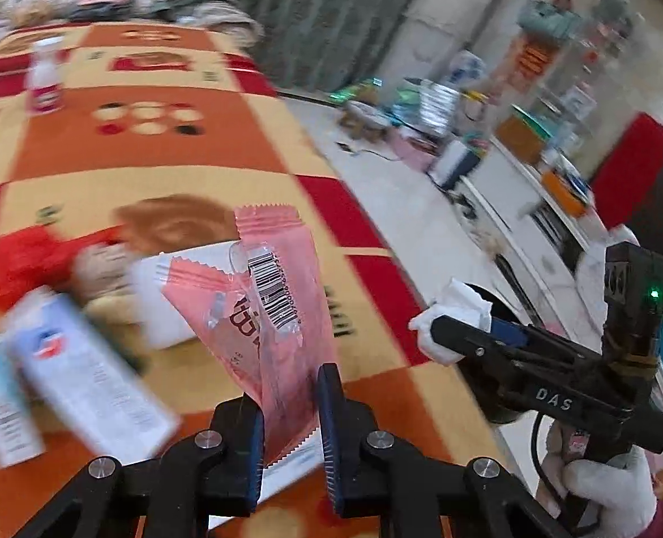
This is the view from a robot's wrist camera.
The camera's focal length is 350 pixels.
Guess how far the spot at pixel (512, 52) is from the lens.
From the lens, the spot at pixel (512, 52) is about 173.9 centimeters away.

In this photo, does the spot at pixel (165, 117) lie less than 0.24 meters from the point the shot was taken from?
No

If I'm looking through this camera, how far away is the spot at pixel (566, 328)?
Seen from the camera, the spot at pixel (566, 328) lies at a depth of 137.6 centimeters.

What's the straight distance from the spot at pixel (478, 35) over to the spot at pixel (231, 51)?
Measured point to point, the spot at pixel (478, 35) and the spot at pixel (231, 51) are 213.4 centimeters apart.

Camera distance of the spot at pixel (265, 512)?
In camera coordinates, the spot at pixel (265, 512) has a depth of 17.5 centimeters.

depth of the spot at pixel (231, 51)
Relative to the camera, the spot at pixel (231, 51) sits at a depth of 71.9 centimeters.

